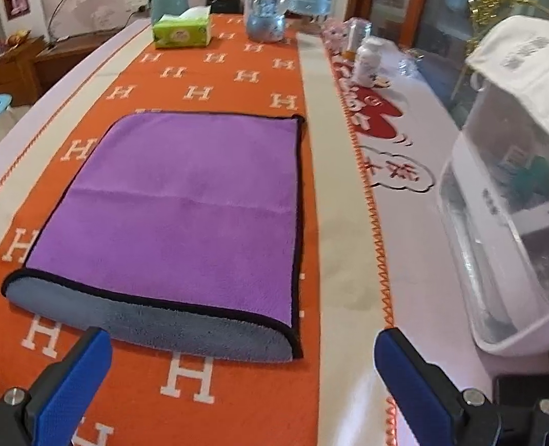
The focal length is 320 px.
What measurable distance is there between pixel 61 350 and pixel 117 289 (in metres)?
0.08

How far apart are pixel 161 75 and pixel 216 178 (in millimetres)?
340

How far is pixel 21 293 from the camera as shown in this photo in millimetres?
223

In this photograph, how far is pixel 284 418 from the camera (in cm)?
21.4

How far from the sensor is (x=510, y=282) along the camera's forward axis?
0.21 meters

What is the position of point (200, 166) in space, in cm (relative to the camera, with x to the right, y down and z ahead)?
(-9.0, -7.0, 37.4)

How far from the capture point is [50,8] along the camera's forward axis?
1.61 metres

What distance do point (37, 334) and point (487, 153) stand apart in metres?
0.50

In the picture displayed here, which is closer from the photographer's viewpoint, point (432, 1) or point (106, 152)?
point (106, 152)

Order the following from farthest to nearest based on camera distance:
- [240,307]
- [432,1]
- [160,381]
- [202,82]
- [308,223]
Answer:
1. [432,1]
2. [202,82]
3. [308,223]
4. [240,307]
5. [160,381]

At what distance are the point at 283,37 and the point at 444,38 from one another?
43.4 centimetres

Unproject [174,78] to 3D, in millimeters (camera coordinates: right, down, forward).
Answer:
(-187, -282, 536)

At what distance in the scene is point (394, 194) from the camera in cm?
39.5

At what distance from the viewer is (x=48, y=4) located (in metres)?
1.57

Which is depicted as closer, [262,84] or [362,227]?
[362,227]

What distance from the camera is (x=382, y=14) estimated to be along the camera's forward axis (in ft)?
3.76

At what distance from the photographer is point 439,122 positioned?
558mm

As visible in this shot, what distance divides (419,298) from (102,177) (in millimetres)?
395

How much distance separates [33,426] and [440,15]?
98.0cm

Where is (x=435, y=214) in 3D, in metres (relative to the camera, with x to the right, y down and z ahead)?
(0.218, -0.013, 0.384)

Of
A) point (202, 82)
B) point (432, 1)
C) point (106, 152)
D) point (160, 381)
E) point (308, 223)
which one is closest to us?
point (160, 381)

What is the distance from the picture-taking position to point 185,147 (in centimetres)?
39.4

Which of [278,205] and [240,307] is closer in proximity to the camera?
[240,307]
